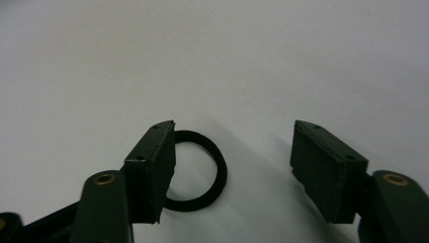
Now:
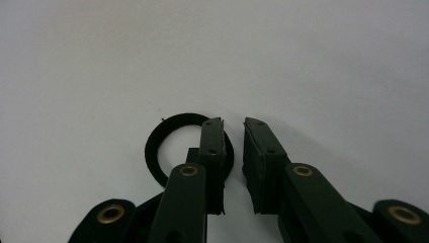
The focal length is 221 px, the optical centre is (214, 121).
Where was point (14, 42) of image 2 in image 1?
[17, 52]
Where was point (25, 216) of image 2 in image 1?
hidden
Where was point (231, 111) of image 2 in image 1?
[225, 129]
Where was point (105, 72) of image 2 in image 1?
[104, 86]
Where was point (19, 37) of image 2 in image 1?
[22, 49]
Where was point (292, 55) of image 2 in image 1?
[285, 76]
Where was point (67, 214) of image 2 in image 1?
hidden
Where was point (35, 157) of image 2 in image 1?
[29, 168]
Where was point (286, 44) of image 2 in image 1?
[280, 65]
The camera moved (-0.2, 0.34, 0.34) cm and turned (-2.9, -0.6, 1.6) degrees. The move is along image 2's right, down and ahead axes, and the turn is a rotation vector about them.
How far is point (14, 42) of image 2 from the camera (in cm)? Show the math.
Match in image 1: (17, 52)
Lens distortion: small
Without the rotation = (17, 52) rotated by (2.9, 0.6, -1.6) degrees = (16, 46)
Shift in y = 46 − 42 = 4 px, too small to triangulate
Estimated depth ≈ 20.8 cm
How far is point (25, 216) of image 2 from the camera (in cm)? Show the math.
Match in image 1: hidden, so can't triangulate
Estimated depth ≈ 12.6 cm
